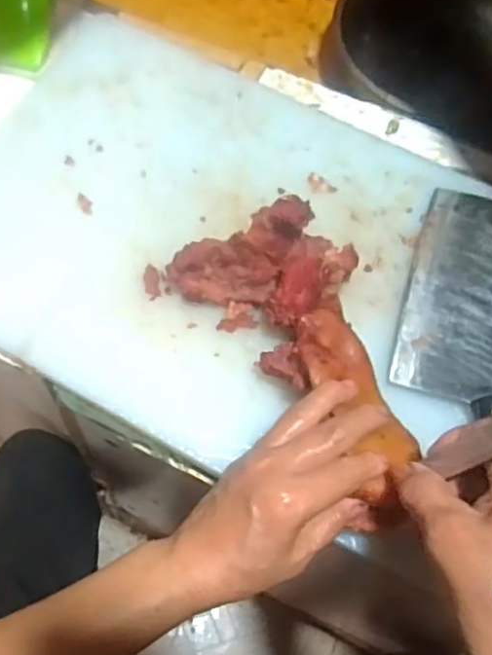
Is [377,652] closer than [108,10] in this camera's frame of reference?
No

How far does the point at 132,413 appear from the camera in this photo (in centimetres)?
44.3

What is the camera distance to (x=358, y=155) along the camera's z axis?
570 mm

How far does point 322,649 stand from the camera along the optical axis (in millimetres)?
1001

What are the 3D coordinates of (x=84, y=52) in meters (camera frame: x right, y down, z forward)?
(-0.151, -0.243, 0.593)

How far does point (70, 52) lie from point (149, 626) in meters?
0.508

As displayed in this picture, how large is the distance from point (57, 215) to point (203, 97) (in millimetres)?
170

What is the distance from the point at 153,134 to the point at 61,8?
177 millimetres

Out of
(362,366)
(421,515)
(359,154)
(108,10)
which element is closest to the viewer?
(421,515)

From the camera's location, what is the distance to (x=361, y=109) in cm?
61.6

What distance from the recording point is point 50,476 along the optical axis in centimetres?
57.7

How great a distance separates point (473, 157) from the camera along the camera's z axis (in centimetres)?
60.8

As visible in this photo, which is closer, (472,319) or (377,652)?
(472,319)

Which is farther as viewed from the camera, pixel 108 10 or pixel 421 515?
pixel 108 10

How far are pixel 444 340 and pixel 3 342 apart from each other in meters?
0.330

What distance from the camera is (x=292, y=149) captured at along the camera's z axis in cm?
56.7

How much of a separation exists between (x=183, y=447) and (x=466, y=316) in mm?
234

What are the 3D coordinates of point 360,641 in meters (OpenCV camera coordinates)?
(0.193, 0.535, 1.000)

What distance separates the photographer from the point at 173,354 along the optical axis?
46.4 centimetres

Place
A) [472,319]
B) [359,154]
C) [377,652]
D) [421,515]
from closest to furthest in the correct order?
[421,515] < [472,319] < [359,154] < [377,652]

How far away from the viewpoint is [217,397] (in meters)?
0.454

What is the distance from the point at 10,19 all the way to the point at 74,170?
17.7 centimetres

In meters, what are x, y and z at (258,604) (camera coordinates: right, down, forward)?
(0.022, 0.483, 1.011)
